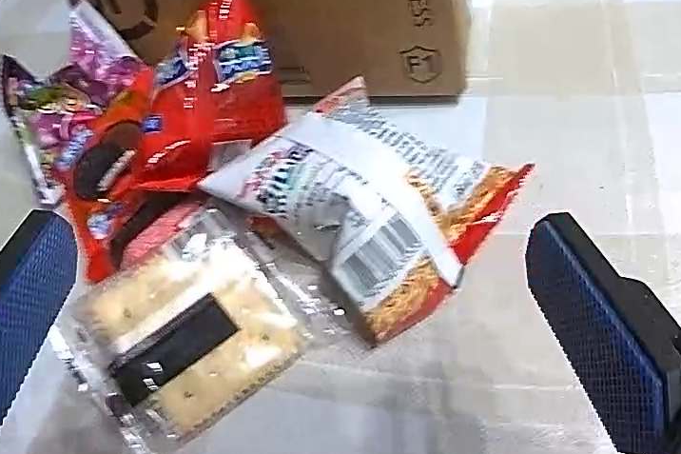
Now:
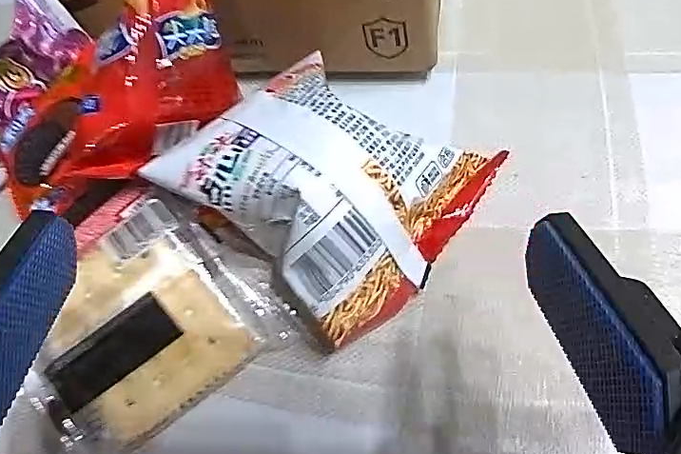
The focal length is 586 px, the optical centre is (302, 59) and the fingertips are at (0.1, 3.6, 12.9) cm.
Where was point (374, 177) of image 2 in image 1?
[414, 186]
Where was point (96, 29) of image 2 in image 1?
[152, 57]
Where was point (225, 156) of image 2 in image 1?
[280, 169]
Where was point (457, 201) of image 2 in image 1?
[487, 209]
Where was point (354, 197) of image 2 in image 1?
[397, 203]
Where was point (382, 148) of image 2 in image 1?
[421, 161]
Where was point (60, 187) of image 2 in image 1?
[118, 202]
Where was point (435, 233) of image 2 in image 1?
[468, 238]
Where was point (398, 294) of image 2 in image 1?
[435, 292]
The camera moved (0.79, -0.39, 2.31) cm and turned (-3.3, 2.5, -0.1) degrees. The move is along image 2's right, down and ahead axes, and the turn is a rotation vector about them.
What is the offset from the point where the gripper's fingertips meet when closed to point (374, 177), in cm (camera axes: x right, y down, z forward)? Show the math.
In image 1: (414, 186)
Lens distortion: too large to triangulate
Depth ≈ 18.0 cm
Right of the camera = (x − centre x) × depth / focal length = (374 − 302) × 18.0 / 586 = 2.2 cm
Down from the camera = (y − centre y) × depth / focal length = (177 − 59) × 18.0 / 586 = 3.6 cm
Offset = (right, down, depth) − fingertips = (2.2, 3.6, 18.0) − (0.1, 3.6, 12.9) = (2.1, 0.0, 5.1) cm
Would the fingertips close on that exact spot? no
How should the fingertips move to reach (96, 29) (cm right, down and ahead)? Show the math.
In image 1: (152, 57)
Lens distortion: too large to triangulate
Depth ≈ 30.1 cm
Right of the camera ≈ -11.1 cm
Down from the camera ≈ -1.6 cm
Offset = (right, down, depth) − fingertips = (-11.1, -1.6, 30.1) − (0.1, 3.6, 12.9) = (-11.2, -5.2, 17.2) cm
Would the fingertips close on that exact spot? no
